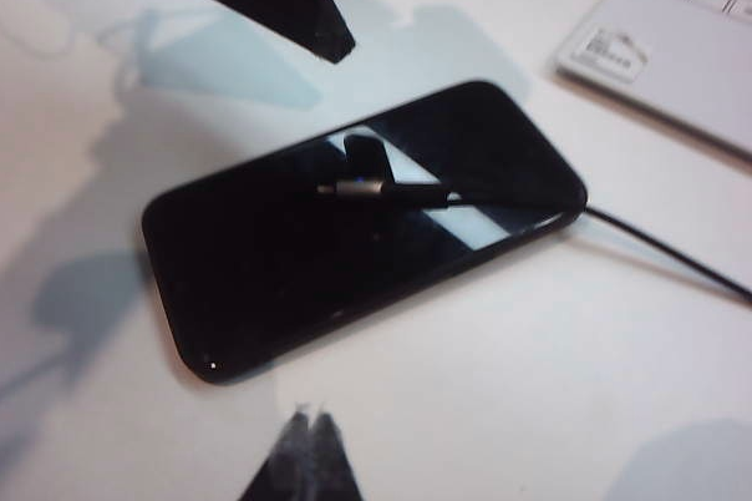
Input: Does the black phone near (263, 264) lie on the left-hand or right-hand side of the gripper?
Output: left
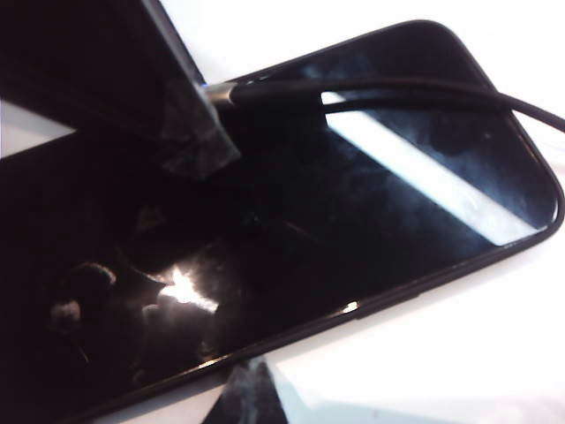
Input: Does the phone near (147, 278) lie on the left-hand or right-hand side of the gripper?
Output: left
